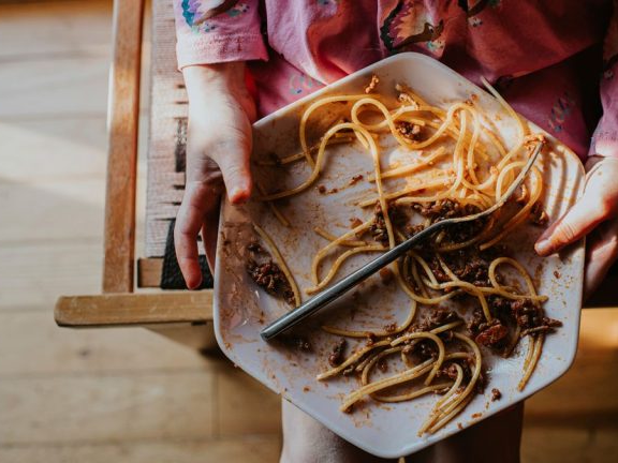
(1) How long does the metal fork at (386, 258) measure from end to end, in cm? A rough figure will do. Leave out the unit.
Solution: 19
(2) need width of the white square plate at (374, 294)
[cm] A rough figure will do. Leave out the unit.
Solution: 23
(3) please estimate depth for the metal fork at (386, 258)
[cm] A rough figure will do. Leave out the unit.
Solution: 61
